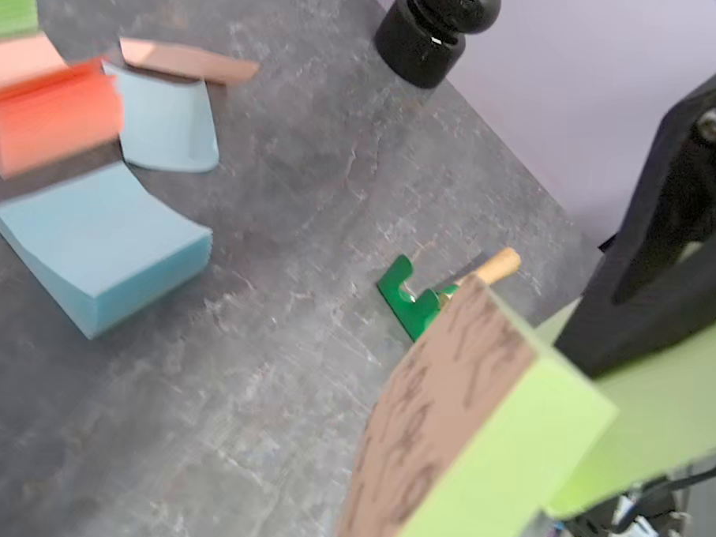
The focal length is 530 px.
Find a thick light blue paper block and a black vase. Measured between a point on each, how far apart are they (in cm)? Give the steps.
Thick light blue paper block: at (99, 241), depth ≈ 27.3 cm
Black vase: at (452, 4), depth ≈ 51.2 cm
Gap across the image ≈ 33.1 cm
Depth gap = 51.2 - 27.3 = 23.9 cm
Straight-line distance = √(gap across the image² + depth gap²) = √(33.1² + 23.9²) = 40.8 cm
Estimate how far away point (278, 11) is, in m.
0.51
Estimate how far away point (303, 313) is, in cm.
34.2
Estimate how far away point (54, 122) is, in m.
0.29
